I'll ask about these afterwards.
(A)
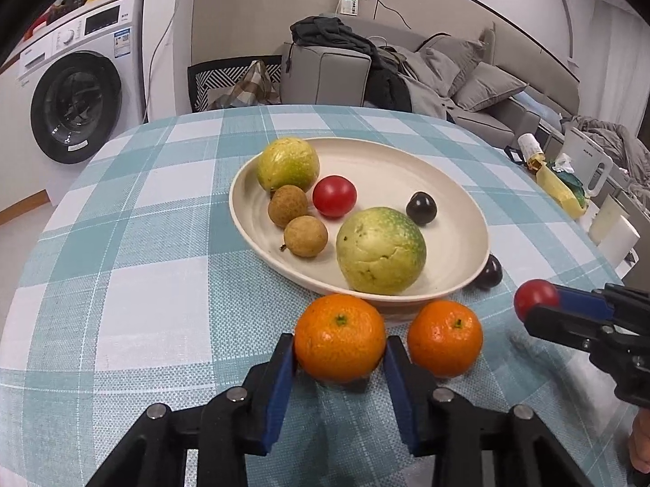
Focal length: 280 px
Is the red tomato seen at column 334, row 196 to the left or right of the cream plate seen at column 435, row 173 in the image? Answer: Left.
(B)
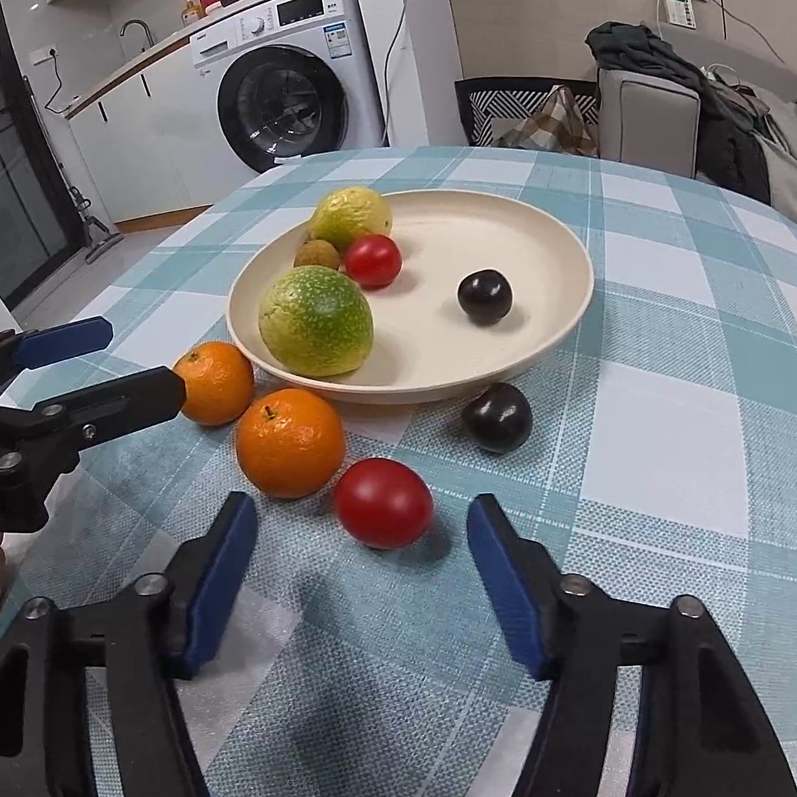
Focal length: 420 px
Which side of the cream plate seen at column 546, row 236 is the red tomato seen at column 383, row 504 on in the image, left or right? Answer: Left.
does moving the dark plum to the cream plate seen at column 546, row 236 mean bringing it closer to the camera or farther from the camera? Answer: Farther.
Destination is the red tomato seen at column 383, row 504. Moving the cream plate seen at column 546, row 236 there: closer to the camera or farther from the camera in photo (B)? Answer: Closer.
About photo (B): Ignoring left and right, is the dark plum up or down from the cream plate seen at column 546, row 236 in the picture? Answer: Down.
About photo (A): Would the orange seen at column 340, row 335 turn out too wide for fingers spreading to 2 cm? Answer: Yep.
